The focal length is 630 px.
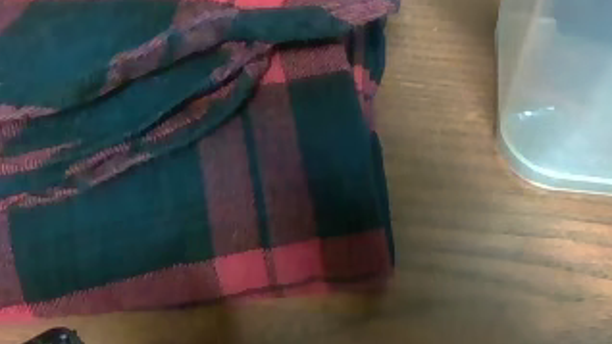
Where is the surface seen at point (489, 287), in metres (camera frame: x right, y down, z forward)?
(0.057, 0.035, 0.189)

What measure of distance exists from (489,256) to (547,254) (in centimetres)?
1.9

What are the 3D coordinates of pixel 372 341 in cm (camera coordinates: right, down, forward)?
(2.0, 4.9, 18.3)

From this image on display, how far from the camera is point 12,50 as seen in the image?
0.188 meters

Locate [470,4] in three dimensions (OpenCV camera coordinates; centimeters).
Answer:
(6.6, -6.7, 24.1)

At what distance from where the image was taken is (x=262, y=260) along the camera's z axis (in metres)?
0.177

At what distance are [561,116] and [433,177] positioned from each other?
52 mm

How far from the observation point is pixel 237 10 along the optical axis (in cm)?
18.4

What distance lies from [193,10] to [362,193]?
0.242ft

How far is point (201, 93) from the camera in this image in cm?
18.1

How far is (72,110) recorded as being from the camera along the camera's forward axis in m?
0.179

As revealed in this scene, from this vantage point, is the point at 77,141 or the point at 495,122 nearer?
the point at 77,141

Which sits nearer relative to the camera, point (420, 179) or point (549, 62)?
point (549, 62)

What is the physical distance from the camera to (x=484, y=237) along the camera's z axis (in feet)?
0.646

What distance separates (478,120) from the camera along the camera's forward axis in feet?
0.711

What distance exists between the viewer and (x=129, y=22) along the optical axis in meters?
0.189

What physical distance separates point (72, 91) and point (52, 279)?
0.167 feet

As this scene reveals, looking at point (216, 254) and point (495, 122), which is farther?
point (495, 122)

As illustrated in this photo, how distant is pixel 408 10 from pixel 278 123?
9.1 centimetres

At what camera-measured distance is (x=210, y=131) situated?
0.181 meters

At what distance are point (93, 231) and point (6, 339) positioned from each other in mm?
42
